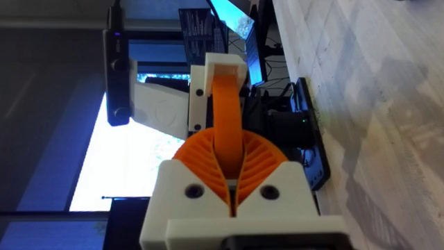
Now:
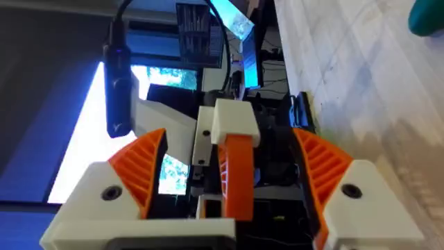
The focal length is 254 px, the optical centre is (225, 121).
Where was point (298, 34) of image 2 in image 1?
[294, 22]
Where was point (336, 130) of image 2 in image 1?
[333, 108]
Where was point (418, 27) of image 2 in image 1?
out of view
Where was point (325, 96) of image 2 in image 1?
[321, 77]
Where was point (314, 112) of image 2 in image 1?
[313, 95]
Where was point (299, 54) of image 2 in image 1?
[296, 42]
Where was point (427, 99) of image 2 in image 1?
[410, 61]
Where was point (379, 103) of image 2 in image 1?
[368, 74]
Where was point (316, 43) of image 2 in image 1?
[310, 28]
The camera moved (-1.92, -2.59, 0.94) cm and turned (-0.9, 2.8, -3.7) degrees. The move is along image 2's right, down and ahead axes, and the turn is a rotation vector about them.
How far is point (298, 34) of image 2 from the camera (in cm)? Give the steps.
Same point in image 1: (294, 22)
Lens distortion: small
Without the rotation = (294, 22) rotated by (0.9, -2.8, 3.7) degrees = (288, 23)
Disparity in y = 23 - 34 = -11 px
Pixels from centre = 23 - 121 = -98 px
Depth = (focal length * move down - pixels from centre * move ahead) / disparity = (254 * (-2.59) - (-98) * 0.94) / (-11) = (-657.86 - (-92.12)) / (-11) = -565.74 / (-11) = 51.4 cm
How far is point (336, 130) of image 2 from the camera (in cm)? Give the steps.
Same point in image 1: (333, 108)
Lens distortion: small
Without the rotation = (333, 108) rotated by (0.9, -2.8, 3.7) degrees = (319, 111)
Disparity in y = 111 - 130 = -19 px
Pixels from centre = 111 - 121 = -10 px
Depth = (focal length * move down - pixels from centre * move ahead) / disparity = (254 * (-2.59) - (-10) * 0.94) / (-19) = (-657.86 - (-9.4)) / (-19) = -648.46 / (-19) = 34.1 cm
